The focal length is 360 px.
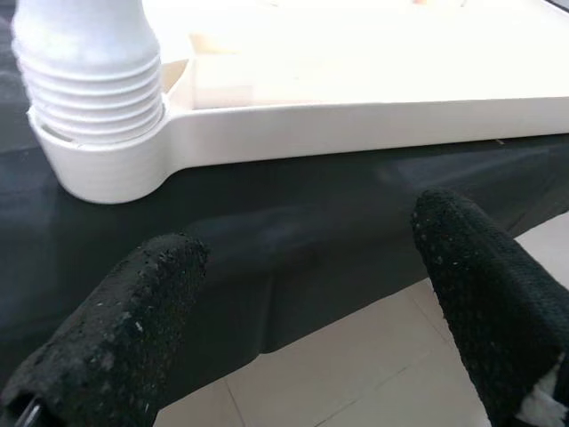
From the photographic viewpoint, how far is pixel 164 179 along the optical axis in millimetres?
178

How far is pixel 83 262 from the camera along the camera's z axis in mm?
143

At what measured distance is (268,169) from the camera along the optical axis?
201 mm

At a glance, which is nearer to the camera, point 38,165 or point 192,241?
point 192,241

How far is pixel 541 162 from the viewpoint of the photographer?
0.928 ft

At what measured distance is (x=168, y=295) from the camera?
0.08 metres

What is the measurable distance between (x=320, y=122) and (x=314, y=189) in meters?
0.04

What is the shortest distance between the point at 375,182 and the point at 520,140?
163mm

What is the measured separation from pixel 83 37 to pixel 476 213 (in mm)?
128

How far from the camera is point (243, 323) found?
18.7 cm

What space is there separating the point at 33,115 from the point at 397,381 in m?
0.99

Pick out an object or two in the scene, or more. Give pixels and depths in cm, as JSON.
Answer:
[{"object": "ribbed socket", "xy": [93, 133], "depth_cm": 14.1}]

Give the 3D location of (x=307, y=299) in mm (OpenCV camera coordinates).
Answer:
(10, 49, 206)

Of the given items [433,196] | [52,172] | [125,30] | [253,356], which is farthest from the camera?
[253,356]

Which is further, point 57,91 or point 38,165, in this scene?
point 38,165

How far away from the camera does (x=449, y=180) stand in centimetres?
23.6

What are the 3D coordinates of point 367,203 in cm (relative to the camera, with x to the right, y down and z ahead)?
(4.3, -0.5, 20.2)

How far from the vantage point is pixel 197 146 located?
18.0cm
